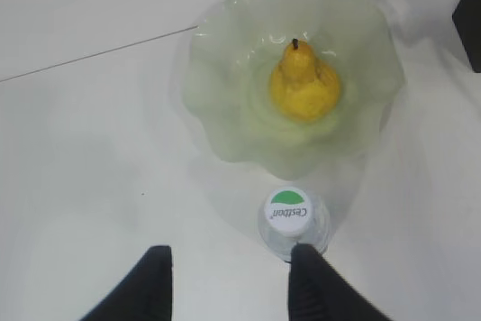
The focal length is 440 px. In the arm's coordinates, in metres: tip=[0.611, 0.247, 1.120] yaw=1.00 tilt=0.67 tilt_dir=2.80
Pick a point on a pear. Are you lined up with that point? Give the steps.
Pear: pixel (304, 84)
Where the gripper would land if it went straight down: (284, 287)
Gap right in the picture: about 0.026 m
Gap up in the picture: about 0.187 m
Picture right, in the arm's axes = (cos(yaw), sin(yaw)) = (cos(1.00), sin(1.00)) = (0.540, 0.841)
Picture up, in the arm's axes = (-sin(yaw), cos(yaw)) = (-0.841, 0.540)
Move = gap right * picture right + gap up * picture up = 0.026 * (0.540, 0.841) + 0.187 * (-0.841, 0.540) = (-0.143, 0.123) m
New position = tip + move = (0.611, 0.247) + (-0.143, 0.123) = (0.468, 0.370) m
Distance to move = sqrt((-0.143)^2 + 0.123^2) = 0.189 m
Lined up (within 0.02 m)? 0.189 >= 0.02, so no
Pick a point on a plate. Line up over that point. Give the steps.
Plate: pixel (221, 112)
Where the gripper would land if it went straight down: (284, 287)
Gap right in the picture: about -0.062 m
Gap up in the picture: about 0.180 m
Picture right, in the arm's axes = (cos(yaw), sin(yaw)) = (cos(1.00), sin(1.00)) = (0.540, 0.841)
Picture up, in the arm's axes = (-sin(yaw), cos(yaw)) = (-0.841, 0.540)
Move = gap right * picture right + gap up * picture up = -0.062 * (0.540, 0.841) + 0.180 * (-0.841, 0.540) = (-0.185, 0.045) m
New position = tip + move = (0.611, 0.247) + (-0.185, 0.045) = (0.426, 0.292) m
Distance to move = sqrt((-0.185)^2 + 0.045^2) = 0.190 m
Lined up before the move (within 0.02 m)? 0.190 >= 0.02, so no
